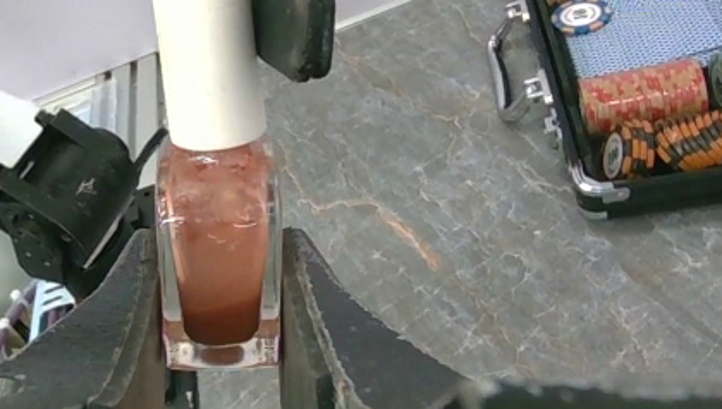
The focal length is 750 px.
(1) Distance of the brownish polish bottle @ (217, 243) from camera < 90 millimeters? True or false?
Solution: false
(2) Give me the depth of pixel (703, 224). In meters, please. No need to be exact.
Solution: 0.46 meters
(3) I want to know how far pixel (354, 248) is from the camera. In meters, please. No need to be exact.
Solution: 0.51 meters
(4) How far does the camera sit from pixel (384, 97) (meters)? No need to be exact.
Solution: 0.61 meters
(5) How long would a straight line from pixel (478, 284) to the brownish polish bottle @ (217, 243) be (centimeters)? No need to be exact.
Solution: 37 centimeters
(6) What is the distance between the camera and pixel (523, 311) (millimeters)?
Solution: 450 millimeters
